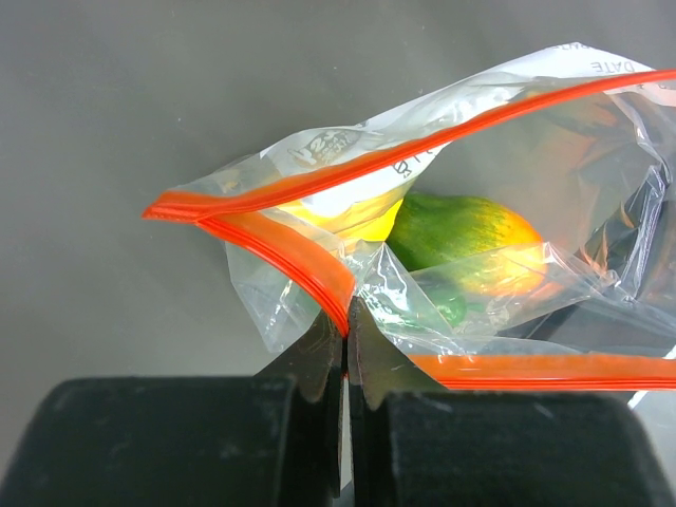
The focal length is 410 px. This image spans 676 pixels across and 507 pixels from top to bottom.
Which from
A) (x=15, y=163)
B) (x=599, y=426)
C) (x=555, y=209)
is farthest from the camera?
(x=555, y=209)

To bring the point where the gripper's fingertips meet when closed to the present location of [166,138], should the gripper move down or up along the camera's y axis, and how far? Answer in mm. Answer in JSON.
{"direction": "up", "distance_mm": 89}

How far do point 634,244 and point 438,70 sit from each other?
0.250 metres

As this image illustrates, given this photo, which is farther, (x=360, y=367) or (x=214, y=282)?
(x=214, y=282)

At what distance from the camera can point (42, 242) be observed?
0.232 metres

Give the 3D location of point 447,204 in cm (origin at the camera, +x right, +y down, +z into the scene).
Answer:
(7.0, -3.4, 27.8)

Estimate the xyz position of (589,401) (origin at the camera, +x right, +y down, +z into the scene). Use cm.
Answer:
(2.0, 1.2, 3.4)

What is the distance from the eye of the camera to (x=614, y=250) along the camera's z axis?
0.376 meters

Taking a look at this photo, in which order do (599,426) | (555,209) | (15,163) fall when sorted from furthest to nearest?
(555,209), (15,163), (599,426)

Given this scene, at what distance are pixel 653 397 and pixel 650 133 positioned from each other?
10.05 inches

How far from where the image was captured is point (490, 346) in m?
0.329

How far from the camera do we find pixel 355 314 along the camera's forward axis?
0.127 m

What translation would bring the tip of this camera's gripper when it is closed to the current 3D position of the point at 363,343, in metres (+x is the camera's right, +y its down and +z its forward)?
(0.004, 0.003, -0.048)

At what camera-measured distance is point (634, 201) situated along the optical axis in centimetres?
38.1

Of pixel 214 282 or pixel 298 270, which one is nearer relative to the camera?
pixel 298 270

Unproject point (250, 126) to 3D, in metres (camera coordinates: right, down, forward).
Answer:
(-0.059, -0.082, 0.264)

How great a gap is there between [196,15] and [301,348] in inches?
9.35

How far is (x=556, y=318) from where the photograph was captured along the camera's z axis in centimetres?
35.9

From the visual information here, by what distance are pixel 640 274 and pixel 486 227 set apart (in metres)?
0.222

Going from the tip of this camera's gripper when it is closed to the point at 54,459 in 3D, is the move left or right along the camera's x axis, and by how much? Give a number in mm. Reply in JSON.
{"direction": "left", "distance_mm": 23}

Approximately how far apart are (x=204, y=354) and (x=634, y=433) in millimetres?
265

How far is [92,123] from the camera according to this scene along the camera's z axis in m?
0.235

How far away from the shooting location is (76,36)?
229 millimetres

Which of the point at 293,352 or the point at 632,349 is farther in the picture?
the point at 632,349

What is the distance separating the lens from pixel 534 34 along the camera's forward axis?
1.075 feet

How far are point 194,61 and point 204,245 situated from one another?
0.369 ft

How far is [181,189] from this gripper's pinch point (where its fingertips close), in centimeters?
15.4
